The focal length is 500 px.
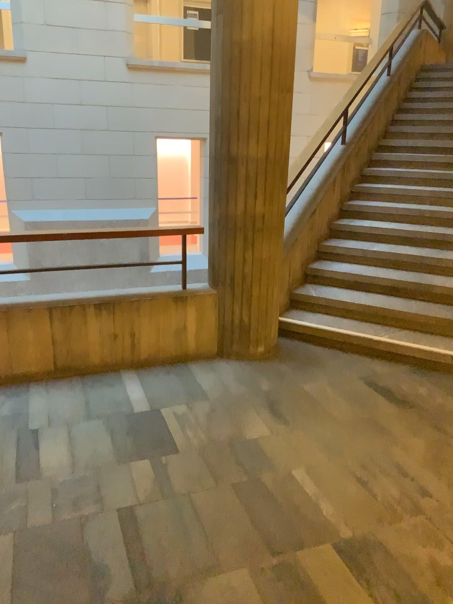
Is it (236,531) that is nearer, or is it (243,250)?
(236,531)

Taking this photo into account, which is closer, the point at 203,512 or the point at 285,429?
the point at 203,512

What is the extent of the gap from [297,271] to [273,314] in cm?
94

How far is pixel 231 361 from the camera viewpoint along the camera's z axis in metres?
3.59

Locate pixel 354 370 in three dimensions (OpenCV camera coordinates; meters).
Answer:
(0.89, 0.52, 3.47)

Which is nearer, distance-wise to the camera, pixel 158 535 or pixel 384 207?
pixel 158 535

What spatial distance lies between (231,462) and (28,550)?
0.96 metres

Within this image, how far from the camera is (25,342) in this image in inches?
125

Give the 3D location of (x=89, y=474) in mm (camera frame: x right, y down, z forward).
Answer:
(-628, 827, 2320)

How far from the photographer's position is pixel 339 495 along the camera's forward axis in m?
2.23

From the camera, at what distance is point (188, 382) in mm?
3273

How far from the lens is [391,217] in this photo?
4.80m

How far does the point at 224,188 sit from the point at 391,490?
201 cm

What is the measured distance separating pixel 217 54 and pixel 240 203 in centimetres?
90

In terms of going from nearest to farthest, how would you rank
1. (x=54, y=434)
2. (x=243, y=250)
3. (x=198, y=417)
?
(x=54, y=434)
(x=198, y=417)
(x=243, y=250)

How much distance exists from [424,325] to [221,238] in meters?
1.69

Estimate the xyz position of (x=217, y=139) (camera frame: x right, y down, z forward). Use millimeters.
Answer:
(-54, -990, 3184)

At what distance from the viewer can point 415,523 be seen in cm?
208

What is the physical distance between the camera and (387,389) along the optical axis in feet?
10.5

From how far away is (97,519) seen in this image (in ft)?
6.73

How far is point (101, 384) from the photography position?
319 centimetres

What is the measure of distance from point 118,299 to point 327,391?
1.49 meters

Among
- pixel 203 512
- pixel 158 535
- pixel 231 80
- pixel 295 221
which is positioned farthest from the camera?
pixel 295 221
